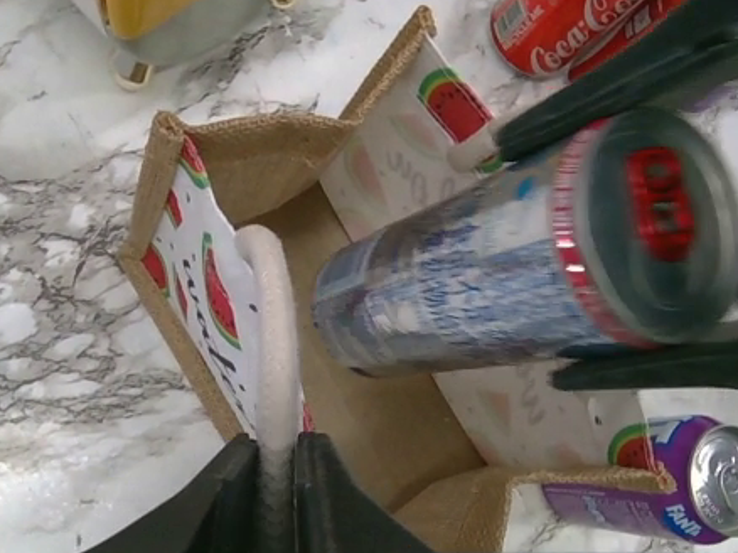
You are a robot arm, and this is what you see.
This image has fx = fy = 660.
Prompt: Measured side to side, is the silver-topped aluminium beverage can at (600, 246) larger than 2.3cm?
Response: yep

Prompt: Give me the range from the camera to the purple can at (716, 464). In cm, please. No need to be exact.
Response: Looks like 32cm.

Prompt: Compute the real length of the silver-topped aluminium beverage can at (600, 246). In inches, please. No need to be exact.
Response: Estimated 5in.

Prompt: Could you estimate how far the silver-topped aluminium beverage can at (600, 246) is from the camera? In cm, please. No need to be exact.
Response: 13cm, roughly.

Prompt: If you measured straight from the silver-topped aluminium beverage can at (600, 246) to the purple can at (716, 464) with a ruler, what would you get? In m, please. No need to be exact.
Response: They're about 0.24m apart.

